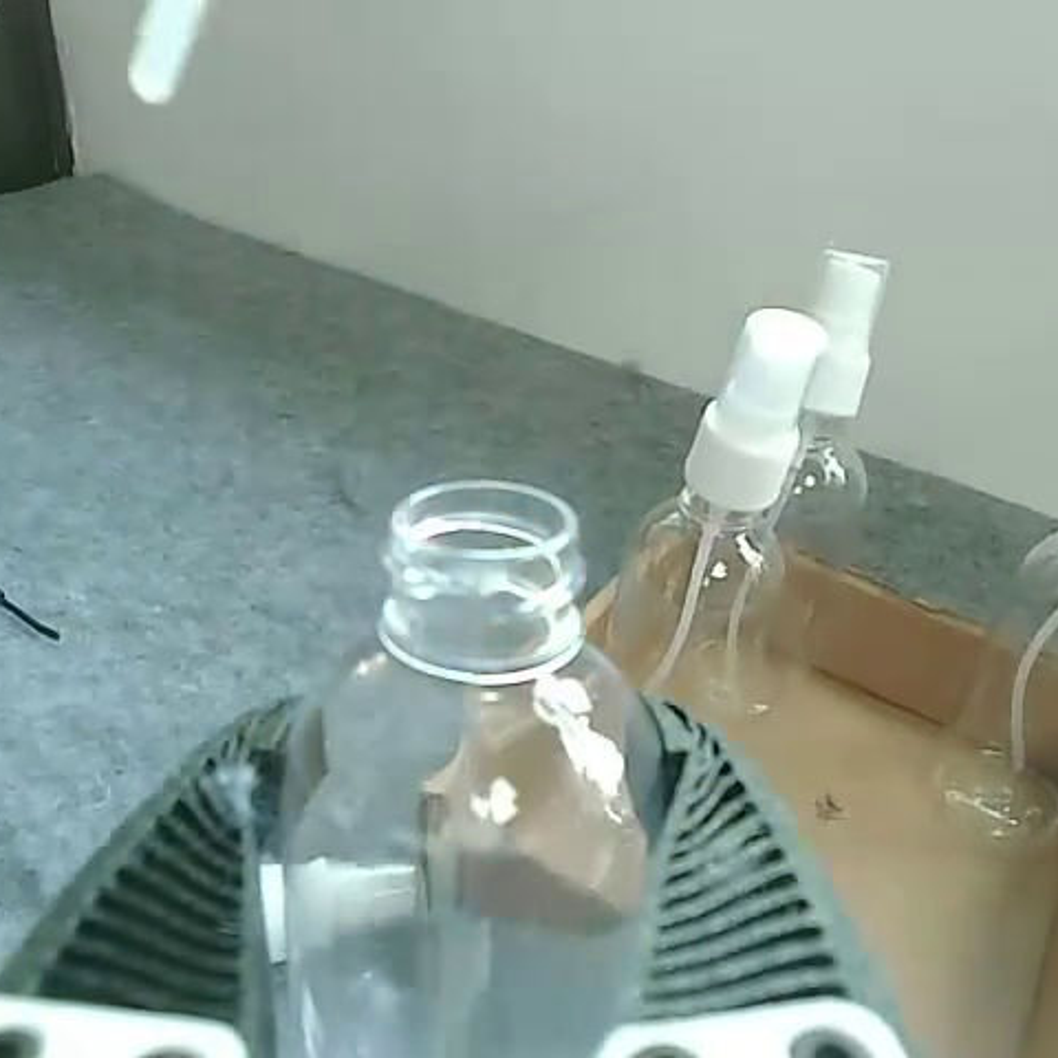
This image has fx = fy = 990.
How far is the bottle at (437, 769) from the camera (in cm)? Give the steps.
Real size ~ 4.0 cm
Opposite edges: (287, 769), (657, 769)
Size in pixels = 657 - 287 = 370 px
Distance = focal length * real size / size in pixels = 990 * 4.0 / 370 = 10.7 cm
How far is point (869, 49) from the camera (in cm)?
39.9
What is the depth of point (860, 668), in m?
0.333
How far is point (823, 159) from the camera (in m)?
0.428
